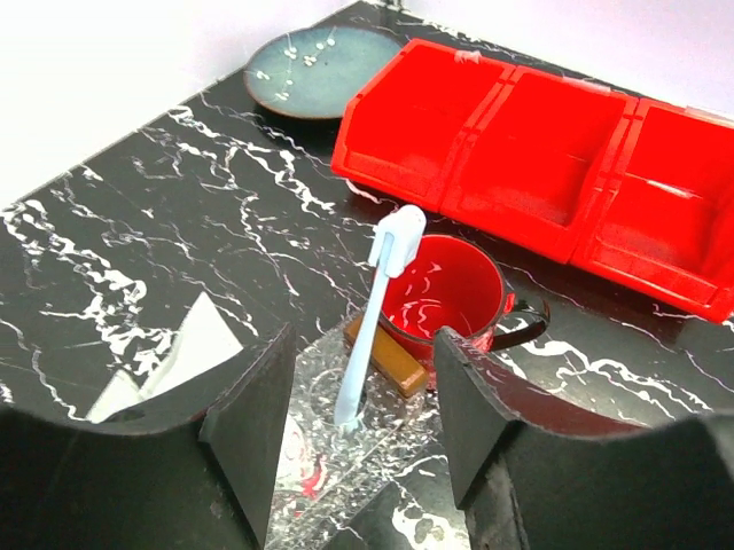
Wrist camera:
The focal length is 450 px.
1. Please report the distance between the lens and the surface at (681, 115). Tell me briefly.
Roughly 40.5 cm.
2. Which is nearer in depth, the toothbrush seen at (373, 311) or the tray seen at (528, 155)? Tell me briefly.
the toothbrush
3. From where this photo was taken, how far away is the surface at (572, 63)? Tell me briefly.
Depth: 65.3 cm.
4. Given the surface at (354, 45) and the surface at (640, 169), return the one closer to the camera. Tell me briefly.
The surface at (640, 169) is closest.
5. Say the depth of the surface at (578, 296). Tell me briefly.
About 39.1 cm from the camera.
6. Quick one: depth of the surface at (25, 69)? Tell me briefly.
It's 42.9 cm away.
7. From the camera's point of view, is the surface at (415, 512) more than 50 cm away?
no
